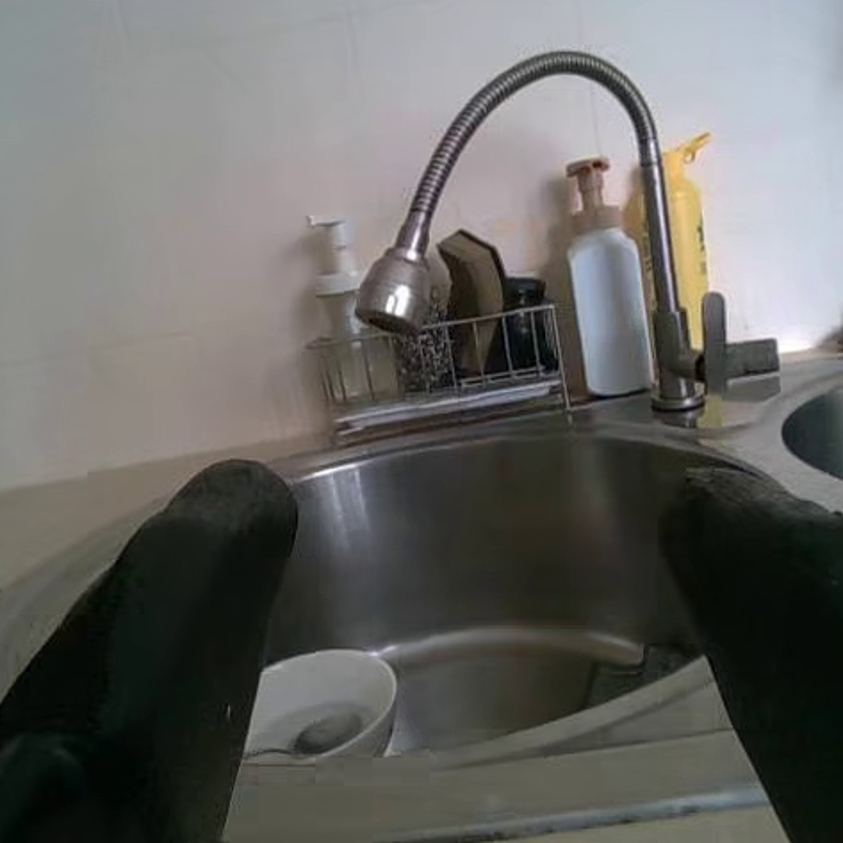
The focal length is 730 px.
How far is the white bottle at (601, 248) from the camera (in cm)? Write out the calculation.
True size ≈ 18.4 cm
Opposite edges: (590, 160), (621, 393)
Apparent size = √((621 − 590)² + (393 − 160)²) = 235 px
Depth = focal length × true size / apparent size = 730 × 18.4 / 235 = 57.2 cm
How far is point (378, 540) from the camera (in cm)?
55.3
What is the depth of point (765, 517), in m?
0.081
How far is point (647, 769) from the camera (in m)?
0.175
